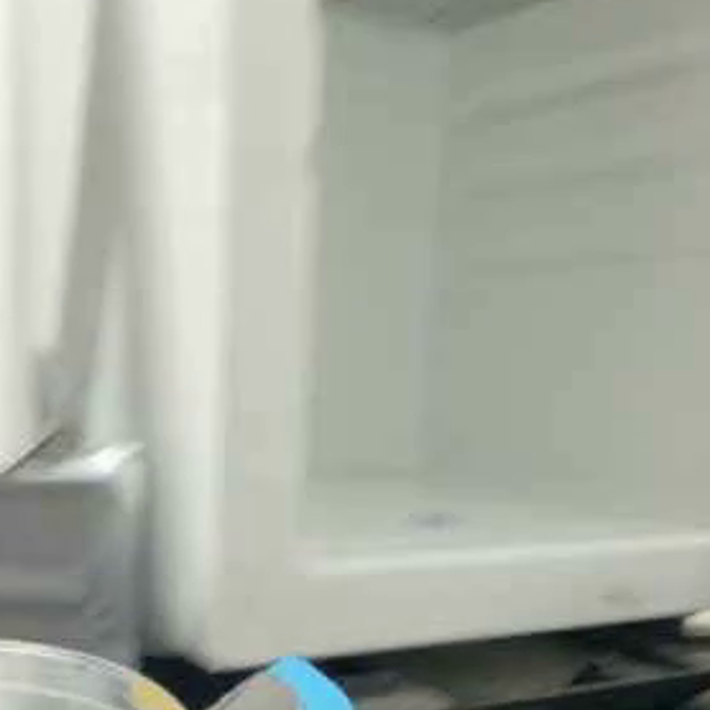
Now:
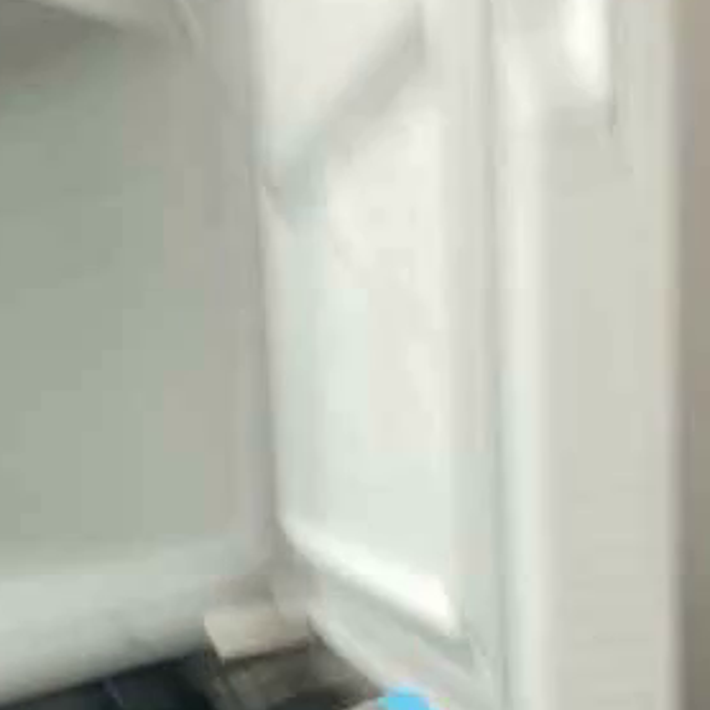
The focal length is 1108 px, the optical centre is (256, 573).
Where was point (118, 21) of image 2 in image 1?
out of view
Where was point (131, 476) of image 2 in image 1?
[623, 423]
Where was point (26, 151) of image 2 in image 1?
[563, 63]
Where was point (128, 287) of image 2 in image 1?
[660, 216]
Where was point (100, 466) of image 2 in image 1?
[587, 408]
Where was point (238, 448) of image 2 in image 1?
out of view
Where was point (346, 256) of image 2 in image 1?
out of view
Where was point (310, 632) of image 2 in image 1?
out of view
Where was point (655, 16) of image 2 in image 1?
out of view
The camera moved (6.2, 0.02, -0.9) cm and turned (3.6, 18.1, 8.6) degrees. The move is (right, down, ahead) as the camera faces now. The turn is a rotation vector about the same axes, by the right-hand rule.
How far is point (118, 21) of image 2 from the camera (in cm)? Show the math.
Match in image 1: out of view, so can't triangulate
Depth ≈ 55.8 cm
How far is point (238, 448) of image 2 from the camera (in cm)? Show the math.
Match in image 1: out of view, so can't triangulate
Depth ≈ 58.5 cm
